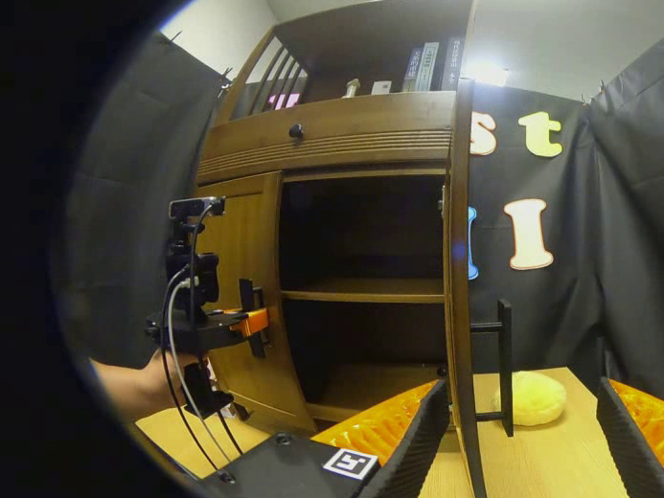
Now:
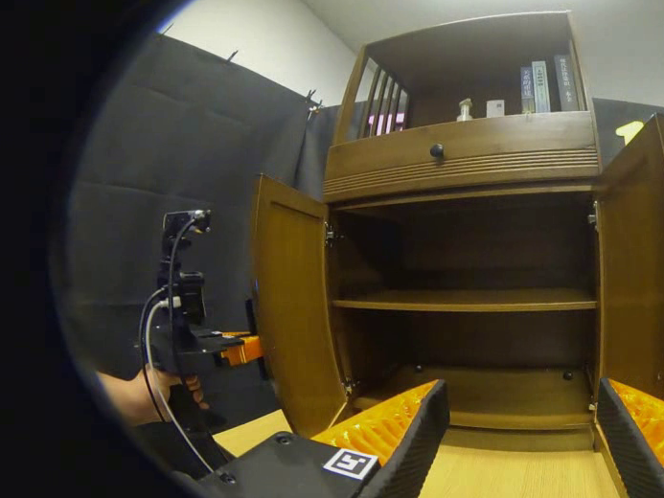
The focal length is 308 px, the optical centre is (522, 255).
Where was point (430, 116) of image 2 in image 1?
[321, 97]
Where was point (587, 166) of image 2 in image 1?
[439, 148]
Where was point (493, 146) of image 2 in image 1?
[353, 125]
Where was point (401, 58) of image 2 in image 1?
[306, 38]
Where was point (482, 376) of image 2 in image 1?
[356, 371]
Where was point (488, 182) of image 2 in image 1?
[339, 164]
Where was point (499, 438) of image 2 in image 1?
hidden
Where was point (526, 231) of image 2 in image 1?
[401, 218]
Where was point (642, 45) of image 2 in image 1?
[566, 39]
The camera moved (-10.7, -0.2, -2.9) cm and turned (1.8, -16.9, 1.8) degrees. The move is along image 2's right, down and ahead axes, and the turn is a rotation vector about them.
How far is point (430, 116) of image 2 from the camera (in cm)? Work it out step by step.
In image 1: (321, 97)
Lens distortion: too large to triangulate
Estimated depth ≈ 93.4 cm
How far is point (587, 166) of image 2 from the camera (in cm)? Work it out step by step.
In image 1: (439, 148)
Lens distortion: too large to triangulate
Estimated depth ≈ 50.6 cm
